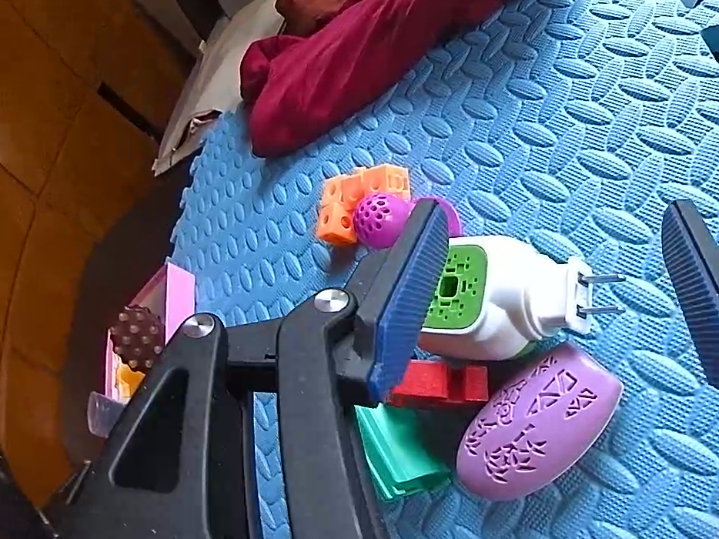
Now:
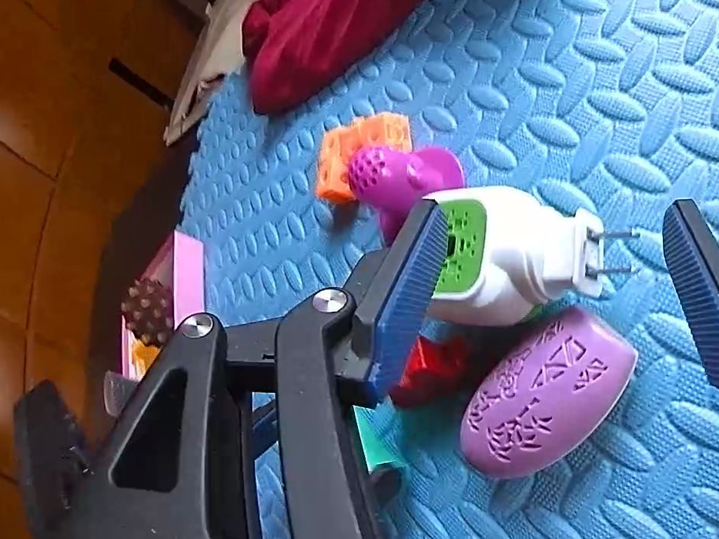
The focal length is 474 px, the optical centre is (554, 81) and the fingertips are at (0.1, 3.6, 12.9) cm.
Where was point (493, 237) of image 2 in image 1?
[493, 279]
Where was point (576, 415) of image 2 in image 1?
[568, 440]
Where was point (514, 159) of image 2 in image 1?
[508, 210]
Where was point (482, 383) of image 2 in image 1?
[479, 413]
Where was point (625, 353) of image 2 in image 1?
[612, 384]
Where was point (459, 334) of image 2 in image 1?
[459, 368]
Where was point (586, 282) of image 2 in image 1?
[577, 320]
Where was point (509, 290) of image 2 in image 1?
[507, 326]
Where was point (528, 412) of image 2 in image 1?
[523, 437]
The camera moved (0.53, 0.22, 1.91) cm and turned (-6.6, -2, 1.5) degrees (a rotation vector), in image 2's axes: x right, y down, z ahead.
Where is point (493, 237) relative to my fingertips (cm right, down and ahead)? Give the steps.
In image 1: (493, 279)
Lens distortion: small
Corrected for the turn = (493, 279) rotated by (6.6, 2, -1.5) degrees = (516, 218)
Disparity in x = 516 - 493 = 23 px
Pixels from centre = 516 - 554 = -38 px
Depth = (focal length · move right - pixels from centre · move ahead) / disparity = (474 · 0.53 - (-38) · 1.91) / 23 = (251.22 - (-72.58)) / 23 = 323.8 / 23 = 14.1 cm
Right of the camera ≈ -1.9 cm
Down from the camera ≈ 4.8 cm
Offset = (right, down, depth) - fingertips = (-1.9, 4.8, 14.1) - (0.1, 3.6, 12.9) = (-2.0, 1.2, 1.2) cm
If I closed now, would that point be between the fingertips? maybe
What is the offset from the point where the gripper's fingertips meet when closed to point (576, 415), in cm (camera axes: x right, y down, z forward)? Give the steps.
In image 1: (568, 440)
Lens distortion: too large to triangulate
Depth ≈ 12.1 cm
Right of the camera ≈ 0.7 cm
Down from the camera ≈ 10.4 cm
Offset = (right, down, depth) - fingertips = (0.7, 10.4, 12.1) - (0.1, 3.6, 12.9) = (0.6, 6.8, -0.8) cm
If I closed now, would that point be between the fingertips? no
